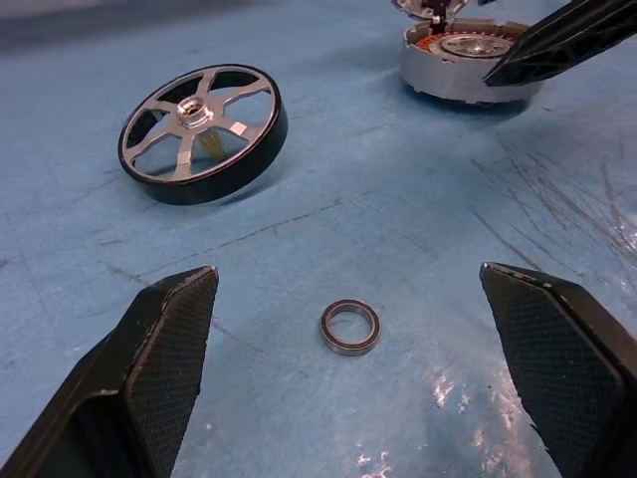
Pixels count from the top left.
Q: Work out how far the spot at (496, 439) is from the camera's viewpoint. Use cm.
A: About 10.8 cm
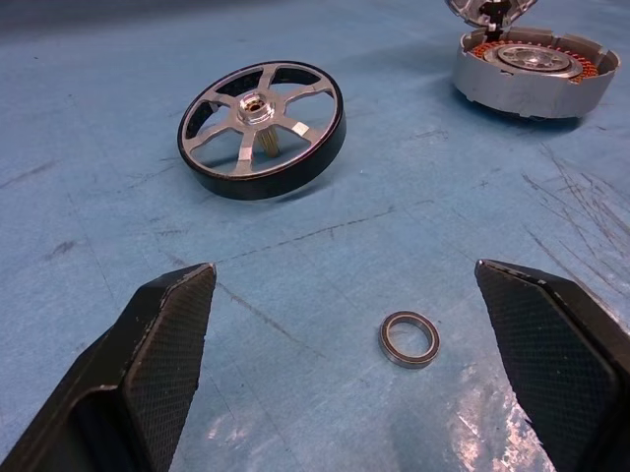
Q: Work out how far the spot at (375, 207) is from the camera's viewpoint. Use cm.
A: About 18.3 cm
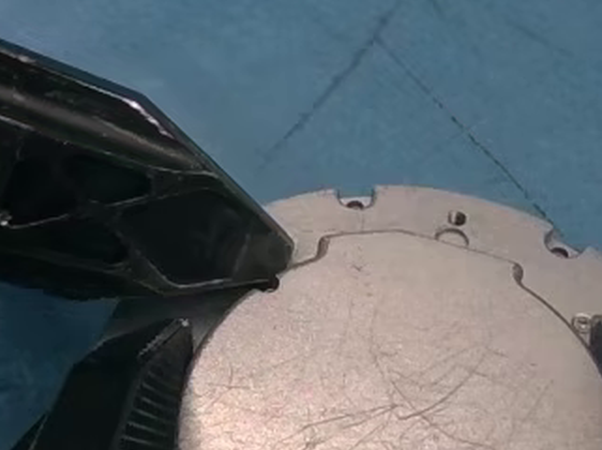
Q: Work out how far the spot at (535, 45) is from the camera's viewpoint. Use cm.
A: About 21.4 cm
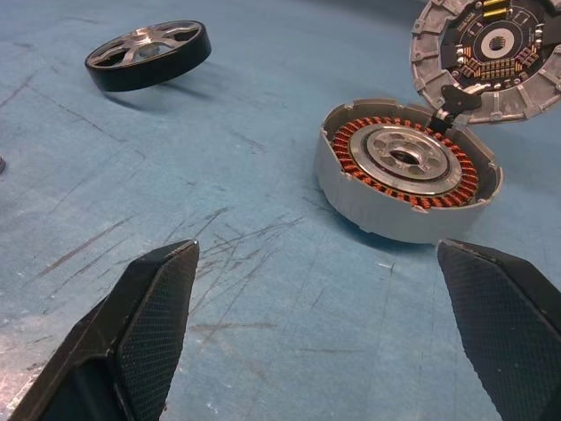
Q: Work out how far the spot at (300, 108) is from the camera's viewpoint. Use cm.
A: About 26.6 cm
